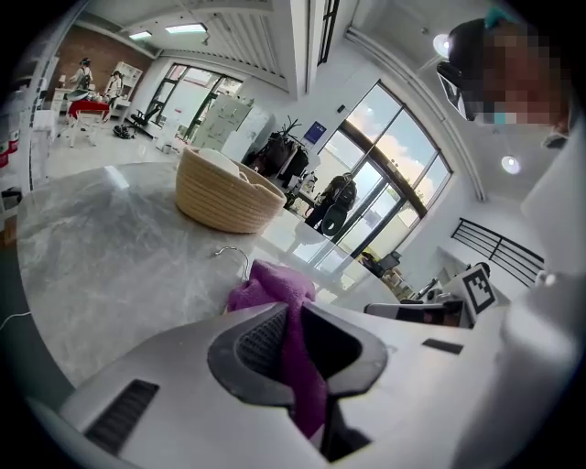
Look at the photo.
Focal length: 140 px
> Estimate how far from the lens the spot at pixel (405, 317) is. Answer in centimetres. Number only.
12.7
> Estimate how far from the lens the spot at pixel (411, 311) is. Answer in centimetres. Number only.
12.6
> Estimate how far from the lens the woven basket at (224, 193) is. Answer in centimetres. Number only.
18.1
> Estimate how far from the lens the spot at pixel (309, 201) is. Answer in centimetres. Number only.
235.8
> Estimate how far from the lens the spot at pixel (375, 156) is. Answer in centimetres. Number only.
282.4
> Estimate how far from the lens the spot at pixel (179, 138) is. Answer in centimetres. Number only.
258.4
